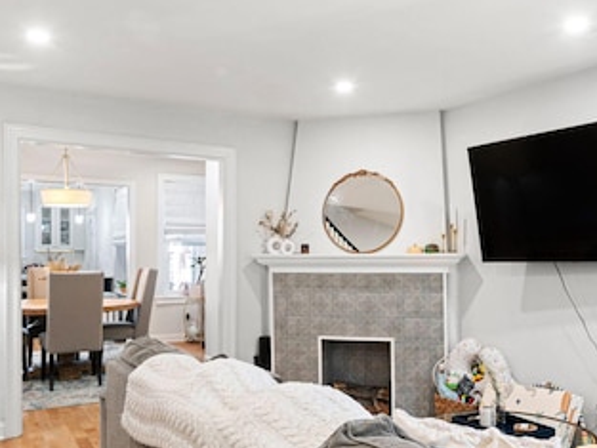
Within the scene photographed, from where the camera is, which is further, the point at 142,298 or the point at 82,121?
the point at 142,298

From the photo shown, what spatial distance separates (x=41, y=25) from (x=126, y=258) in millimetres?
5696

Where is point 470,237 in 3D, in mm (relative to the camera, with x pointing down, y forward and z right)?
(106, 4724, 1310)

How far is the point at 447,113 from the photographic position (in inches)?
198

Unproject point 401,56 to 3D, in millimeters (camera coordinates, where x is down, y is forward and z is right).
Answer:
(-966, 3775, 612)

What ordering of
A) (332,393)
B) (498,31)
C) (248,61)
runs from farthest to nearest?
(248,61), (498,31), (332,393)

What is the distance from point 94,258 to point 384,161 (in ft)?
20.6

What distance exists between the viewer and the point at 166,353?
252cm

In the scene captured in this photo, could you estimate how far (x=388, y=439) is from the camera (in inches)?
48.6

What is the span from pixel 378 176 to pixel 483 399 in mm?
1961

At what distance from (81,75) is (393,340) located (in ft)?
9.26

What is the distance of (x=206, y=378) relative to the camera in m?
1.98

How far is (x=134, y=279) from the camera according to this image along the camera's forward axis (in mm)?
8189

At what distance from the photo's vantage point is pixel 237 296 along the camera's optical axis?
5.19 m

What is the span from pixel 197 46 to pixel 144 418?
7.41 feet

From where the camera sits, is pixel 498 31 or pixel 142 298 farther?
pixel 142 298

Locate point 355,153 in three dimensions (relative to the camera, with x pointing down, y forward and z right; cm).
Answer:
(-56, 524, 48)

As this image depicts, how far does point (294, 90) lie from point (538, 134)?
167cm

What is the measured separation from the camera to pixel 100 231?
390 inches

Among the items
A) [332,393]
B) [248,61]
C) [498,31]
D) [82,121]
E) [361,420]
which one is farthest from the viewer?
[82,121]

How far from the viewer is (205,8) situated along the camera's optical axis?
3188 mm

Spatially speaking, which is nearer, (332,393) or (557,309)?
(332,393)

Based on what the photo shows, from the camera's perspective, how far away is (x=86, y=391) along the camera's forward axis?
5688 mm
